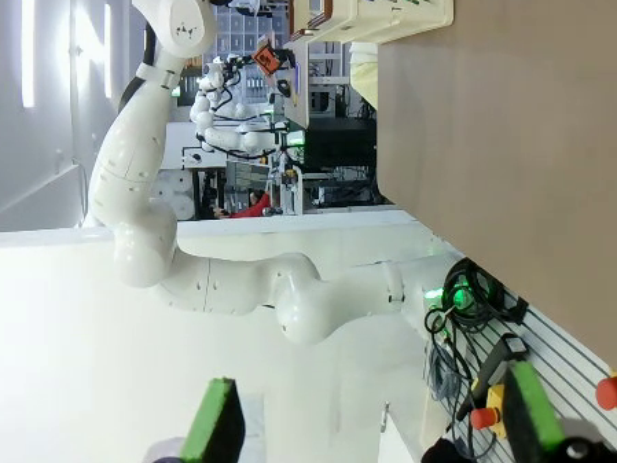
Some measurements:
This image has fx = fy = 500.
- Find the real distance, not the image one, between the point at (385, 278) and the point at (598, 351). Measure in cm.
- roughly 57.5 centimetres
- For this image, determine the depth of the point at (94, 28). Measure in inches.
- roughly 123.0 inches
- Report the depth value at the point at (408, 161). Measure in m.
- roughly 0.948 metres
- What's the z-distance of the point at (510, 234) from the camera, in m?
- roughly 0.609 metres
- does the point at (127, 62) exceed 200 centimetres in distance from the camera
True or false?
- true
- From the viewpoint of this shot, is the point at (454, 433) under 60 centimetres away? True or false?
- false
